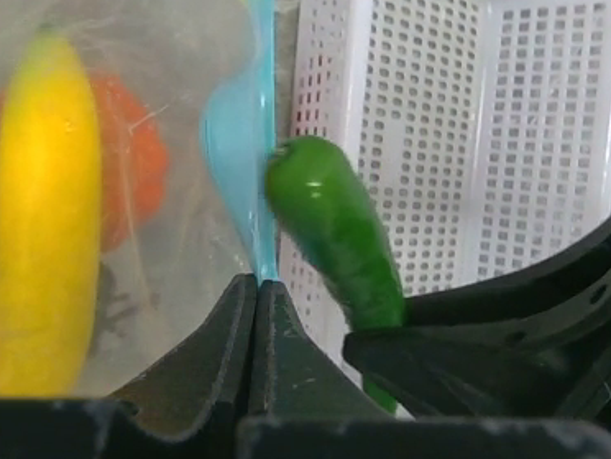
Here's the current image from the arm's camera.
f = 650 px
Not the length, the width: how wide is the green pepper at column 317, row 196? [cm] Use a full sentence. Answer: Edge to edge, the green pepper at column 317, row 196 spans 2.8cm.
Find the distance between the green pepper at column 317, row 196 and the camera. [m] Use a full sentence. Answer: The camera is separated from the green pepper at column 317, row 196 by 0.198m.
